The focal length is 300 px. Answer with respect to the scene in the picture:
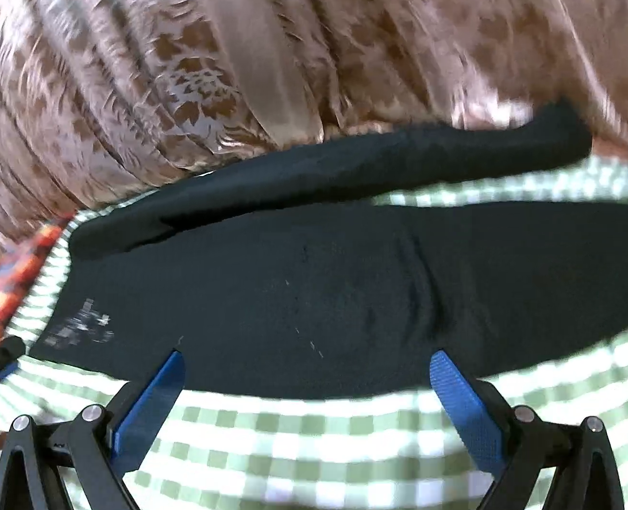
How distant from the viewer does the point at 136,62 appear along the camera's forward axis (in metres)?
0.330

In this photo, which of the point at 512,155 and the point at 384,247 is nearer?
the point at 384,247

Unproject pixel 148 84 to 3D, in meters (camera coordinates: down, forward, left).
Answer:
(-0.279, 0.364, 0.262)

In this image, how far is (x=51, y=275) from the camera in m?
0.449

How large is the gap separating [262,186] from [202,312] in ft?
0.512

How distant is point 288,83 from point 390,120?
182mm

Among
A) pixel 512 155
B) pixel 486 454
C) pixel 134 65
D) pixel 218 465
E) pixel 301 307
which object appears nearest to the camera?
pixel 486 454

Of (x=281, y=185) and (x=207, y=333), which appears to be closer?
(x=207, y=333)

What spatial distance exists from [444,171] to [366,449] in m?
0.289

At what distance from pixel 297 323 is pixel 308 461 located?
0.100 m

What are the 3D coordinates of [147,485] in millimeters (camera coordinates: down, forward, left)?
(156, 131, 114)

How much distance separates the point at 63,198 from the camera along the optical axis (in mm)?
575

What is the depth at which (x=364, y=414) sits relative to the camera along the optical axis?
15.3 centimetres

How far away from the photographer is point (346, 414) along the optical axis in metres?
0.156

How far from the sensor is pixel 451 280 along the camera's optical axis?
0.663ft

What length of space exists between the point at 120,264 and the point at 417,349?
37.1cm

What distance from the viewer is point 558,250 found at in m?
0.191

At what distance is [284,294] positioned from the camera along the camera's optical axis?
0.233 meters

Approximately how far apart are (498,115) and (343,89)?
0.820 ft

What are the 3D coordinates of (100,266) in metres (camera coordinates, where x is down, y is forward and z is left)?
(0.013, 0.358, 0.318)

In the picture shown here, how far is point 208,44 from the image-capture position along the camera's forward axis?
1.108ft

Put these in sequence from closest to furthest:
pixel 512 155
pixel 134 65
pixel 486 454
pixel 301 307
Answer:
pixel 486 454
pixel 301 307
pixel 512 155
pixel 134 65
